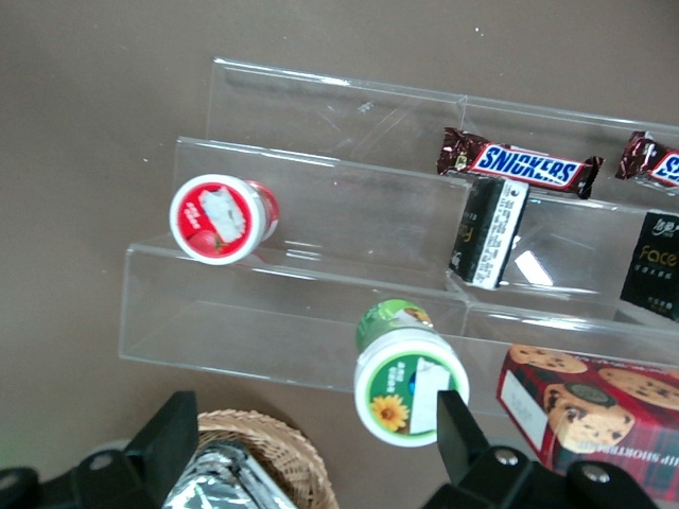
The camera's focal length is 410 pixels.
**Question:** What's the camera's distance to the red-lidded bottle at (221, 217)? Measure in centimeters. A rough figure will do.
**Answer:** 24 centimeters.

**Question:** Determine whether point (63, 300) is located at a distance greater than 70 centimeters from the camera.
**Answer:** No.

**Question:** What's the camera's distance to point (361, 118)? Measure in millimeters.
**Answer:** 398 millimeters.

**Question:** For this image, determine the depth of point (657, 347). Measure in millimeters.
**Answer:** 276 millimeters.

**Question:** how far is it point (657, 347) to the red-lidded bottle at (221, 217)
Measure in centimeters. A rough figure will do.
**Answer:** 30 centimeters.

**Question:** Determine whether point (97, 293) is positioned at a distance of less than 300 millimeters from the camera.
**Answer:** No.

